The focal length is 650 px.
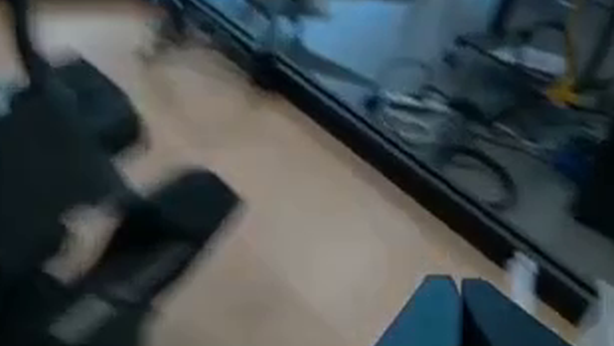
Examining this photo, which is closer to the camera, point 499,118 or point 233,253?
point 233,253

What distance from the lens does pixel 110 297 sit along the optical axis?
20.9cm

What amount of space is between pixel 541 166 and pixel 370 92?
0.666m

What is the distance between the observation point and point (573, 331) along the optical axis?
36.4 centimetres

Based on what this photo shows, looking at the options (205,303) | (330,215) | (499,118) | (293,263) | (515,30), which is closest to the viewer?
(205,303)

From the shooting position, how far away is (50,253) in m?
0.162

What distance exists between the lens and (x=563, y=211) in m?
2.006

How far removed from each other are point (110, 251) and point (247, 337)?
0.345 feet

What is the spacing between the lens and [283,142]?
0.476m

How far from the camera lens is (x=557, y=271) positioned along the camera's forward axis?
1.247 feet

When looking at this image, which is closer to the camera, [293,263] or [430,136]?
[293,263]

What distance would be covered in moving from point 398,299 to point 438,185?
0.100 metres

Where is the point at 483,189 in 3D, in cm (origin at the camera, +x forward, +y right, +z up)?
(201.1, 55.9, -5.4)

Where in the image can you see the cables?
[479,158]

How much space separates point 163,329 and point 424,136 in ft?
6.422

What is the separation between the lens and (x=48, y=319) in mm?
199

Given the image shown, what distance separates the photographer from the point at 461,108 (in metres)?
2.489

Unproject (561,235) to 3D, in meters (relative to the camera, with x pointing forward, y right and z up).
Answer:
(1.893, 0.769, -0.189)
